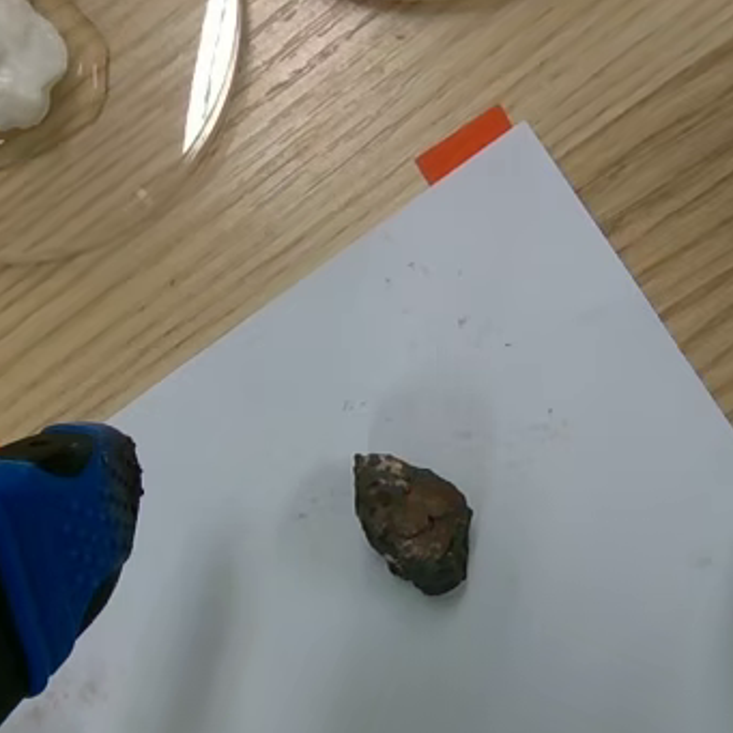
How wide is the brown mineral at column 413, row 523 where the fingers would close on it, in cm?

1.9

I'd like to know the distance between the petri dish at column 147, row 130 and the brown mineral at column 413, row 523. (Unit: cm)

8.9

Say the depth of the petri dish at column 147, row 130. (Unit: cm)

15.7

